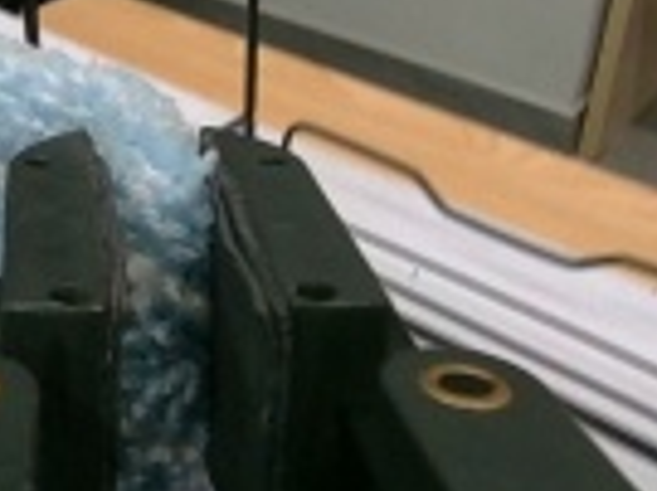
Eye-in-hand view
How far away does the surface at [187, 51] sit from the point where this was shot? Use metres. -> about 0.619 m
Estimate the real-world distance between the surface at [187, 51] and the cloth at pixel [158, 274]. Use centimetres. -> about 53.7 cm
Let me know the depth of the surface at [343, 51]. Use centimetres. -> about 174.5 cm
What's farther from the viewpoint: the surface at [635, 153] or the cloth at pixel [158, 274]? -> the surface at [635, 153]
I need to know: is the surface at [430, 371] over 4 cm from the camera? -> yep
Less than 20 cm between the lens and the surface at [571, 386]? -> nope
